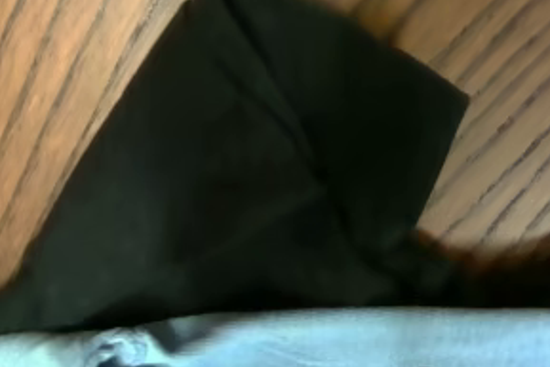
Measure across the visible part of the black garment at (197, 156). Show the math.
Actual span: about 8.5 cm
Opposite edges: (186, 3), (210, 310)
Span in the image = sqrt((210 - 186)^2 + (310 - 3)^2) = 308 px
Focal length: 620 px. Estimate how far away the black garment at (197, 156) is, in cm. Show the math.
Distance from the camera = focal length * actual span / span in the image = 620 * 8.5 / 308 = 17.1 cm
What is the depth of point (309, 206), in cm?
16.1
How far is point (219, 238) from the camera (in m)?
0.169
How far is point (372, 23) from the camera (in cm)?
14.5
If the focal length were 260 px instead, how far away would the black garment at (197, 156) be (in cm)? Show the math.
Distance from the camera = focal length * actual span / span in the image = 260 * 8.5 / 308 = 7.2 cm
